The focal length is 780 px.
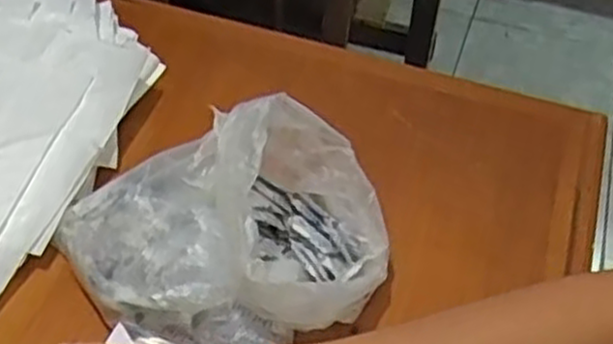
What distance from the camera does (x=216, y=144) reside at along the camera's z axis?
0.54 metres

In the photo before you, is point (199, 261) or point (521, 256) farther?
point (521, 256)

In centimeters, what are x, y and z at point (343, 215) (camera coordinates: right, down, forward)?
(2.8, 3.3, 59.4)

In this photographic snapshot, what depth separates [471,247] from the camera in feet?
2.14

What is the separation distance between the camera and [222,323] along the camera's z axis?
517mm

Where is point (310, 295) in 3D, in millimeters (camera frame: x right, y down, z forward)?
(3, 80, 505)

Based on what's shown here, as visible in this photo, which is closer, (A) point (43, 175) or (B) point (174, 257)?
(B) point (174, 257)

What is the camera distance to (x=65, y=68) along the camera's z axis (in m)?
0.69

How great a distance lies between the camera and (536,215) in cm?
67.3

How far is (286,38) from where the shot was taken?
80.2cm

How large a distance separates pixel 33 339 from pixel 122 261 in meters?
0.09

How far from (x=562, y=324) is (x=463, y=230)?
1.006 ft

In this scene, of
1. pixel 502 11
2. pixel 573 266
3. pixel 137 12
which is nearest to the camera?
pixel 573 266

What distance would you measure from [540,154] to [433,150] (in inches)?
3.74

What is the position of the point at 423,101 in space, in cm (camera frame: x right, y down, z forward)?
(10.9, -6.5, 72.6)

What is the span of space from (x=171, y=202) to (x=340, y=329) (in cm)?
14.6

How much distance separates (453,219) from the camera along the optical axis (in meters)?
0.66

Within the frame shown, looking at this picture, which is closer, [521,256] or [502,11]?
[521,256]

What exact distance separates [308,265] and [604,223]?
1256mm

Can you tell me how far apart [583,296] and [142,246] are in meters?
0.28

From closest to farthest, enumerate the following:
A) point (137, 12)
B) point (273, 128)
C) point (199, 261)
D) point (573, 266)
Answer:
point (199, 261) → point (273, 128) → point (573, 266) → point (137, 12)

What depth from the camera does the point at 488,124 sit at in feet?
2.35

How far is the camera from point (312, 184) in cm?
60.0
